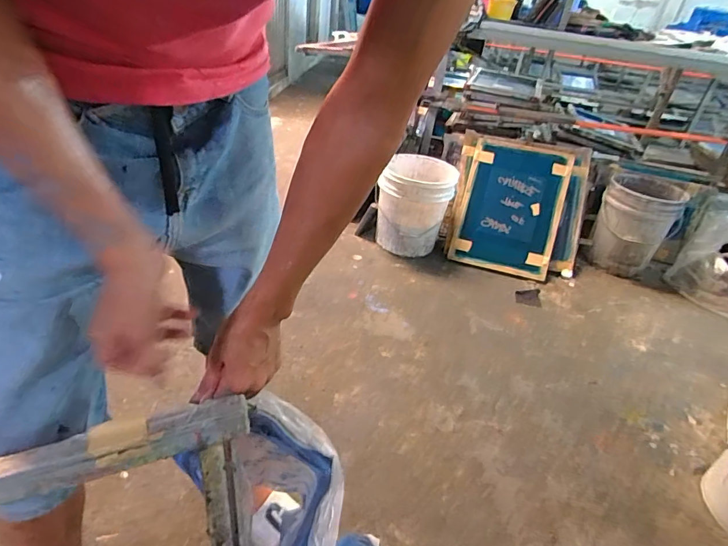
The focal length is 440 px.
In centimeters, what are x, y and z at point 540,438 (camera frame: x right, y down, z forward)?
(44.0, 41.6, 110.3)

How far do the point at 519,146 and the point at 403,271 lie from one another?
2.120ft

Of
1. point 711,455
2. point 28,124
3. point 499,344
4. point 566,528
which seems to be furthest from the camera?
point 499,344

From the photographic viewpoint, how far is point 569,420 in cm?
115.7

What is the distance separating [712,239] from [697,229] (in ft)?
0.24

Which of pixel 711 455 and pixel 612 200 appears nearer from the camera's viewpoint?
pixel 711 455

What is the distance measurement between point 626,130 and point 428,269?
3.371ft

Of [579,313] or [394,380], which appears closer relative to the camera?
[394,380]

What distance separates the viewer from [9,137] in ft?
1.02

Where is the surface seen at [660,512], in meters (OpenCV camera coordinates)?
(0.660, 0.533, 0.987)

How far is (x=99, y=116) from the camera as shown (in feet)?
1.32

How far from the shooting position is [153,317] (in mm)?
390

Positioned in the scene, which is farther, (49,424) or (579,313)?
(579,313)

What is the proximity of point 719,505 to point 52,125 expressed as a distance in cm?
134.1

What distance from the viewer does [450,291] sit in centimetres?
155.8

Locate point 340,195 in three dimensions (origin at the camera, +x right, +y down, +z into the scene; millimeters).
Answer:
(-23, -74, 419)

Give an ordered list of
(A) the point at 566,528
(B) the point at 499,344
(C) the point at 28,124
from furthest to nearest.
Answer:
(B) the point at 499,344 → (A) the point at 566,528 → (C) the point at 28,124

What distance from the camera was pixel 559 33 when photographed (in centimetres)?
152.6

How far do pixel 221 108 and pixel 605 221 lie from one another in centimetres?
154.9

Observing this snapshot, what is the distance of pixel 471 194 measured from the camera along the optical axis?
1680 mm

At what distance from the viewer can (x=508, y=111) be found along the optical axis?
1.80 metres

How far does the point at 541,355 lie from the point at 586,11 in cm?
122.6

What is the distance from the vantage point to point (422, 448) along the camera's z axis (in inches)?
41.24
